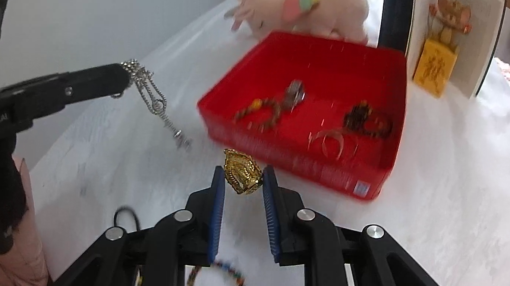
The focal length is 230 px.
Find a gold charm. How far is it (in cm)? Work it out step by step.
Position in the image: (242, 171)
Edges: (242, 153), (243, 193)
Size in the image = √((243 - 242)² + (193 - 153)²) = 40 px
True size ≈ 2.3 cm
Depth = focal length × true size / size in the image = 230 × 2.3 / 40 = 13.2 cm
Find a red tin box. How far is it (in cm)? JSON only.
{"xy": [339, 74], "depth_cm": 38.6}
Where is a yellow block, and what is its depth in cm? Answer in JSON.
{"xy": [437, 60], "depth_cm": 27.5}
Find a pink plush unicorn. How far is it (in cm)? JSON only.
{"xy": [318, 2], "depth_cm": 38.7}
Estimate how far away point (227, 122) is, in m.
0.273
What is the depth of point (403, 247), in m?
0.169
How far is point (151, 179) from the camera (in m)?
0.309
